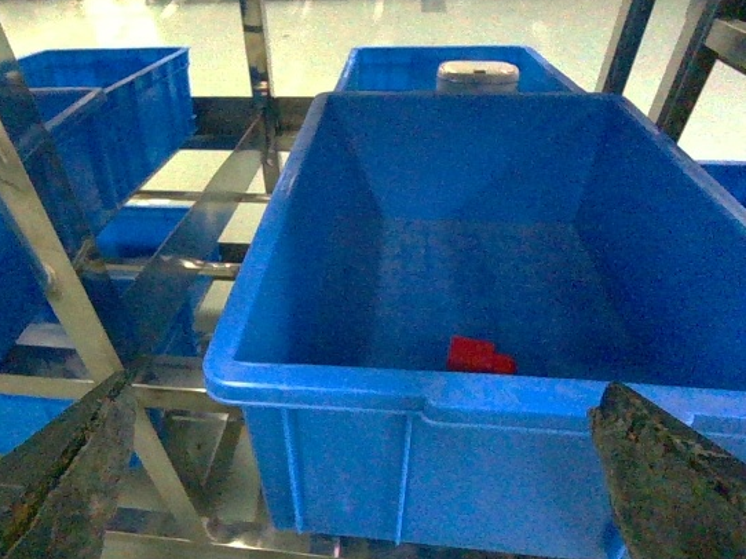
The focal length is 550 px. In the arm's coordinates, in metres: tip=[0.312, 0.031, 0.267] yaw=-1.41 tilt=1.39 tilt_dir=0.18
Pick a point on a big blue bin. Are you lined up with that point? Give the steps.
Big blue bin: pixel (416, 402)
Spot straight below the gripper: below the picture
Gap right in the picture ~ 0.028 m
Gap up in the picture ~ 0.099 m
Picture right, in the arm's axes = (cos(yaw), sin(yaw)) = (cos(-1.41), sin(-1.41)) = (0.160, -0.987)
Picture up, in the arm's axes = (-sin(yaw), cos(yaw)) = (0.987, 0.160)
Move = gap right * picture right + gap up * picture up = 0.028 * (0.160, -0.987) + 0.099 * (0.987, 0.160) = (0.102, -0.012) m
New position = tip + move = (0.312, 0.031) + (0.102, -0.012) = (0.414, 0.019) m
Distance to move = sqrt(0.102**2 + (-0.012)**2) = 0.103 m
Lined up (within 0.02 m)? 0.103 >= 0.02, so no
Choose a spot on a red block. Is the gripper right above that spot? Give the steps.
Red block: pixel (479, 354)
Spot straight below the gripper: below the picture
Gap right in the picture ~ 0.106 m
Gap up in the picture ~ 0.248 m
Picture right, in the arm's axes = (cos(yaw), sin(yaw)) = (cos(-1.41), sin(-1.41)) = (0.160, -0.987)
Picture up, in the arm's axes = (-sin(yaw), cos(yaw)) = (0.987, 0.160)
Move = gap right * picture right + gap up * picture up = 0.106 * (0.160, -0.987) + 0.248 * (0.987, 0.160) = (0.262, -0.065) m
New position = tip + move = (0.312, 0.031) + (0.262, -0.065) = (0.574, -0.034) m
Distance to move = sqrt(0.262**2 + (-0.065)**2) = 0.270 m
Lined up (within 0.02 m)? 0.270 >= 0.02, so no
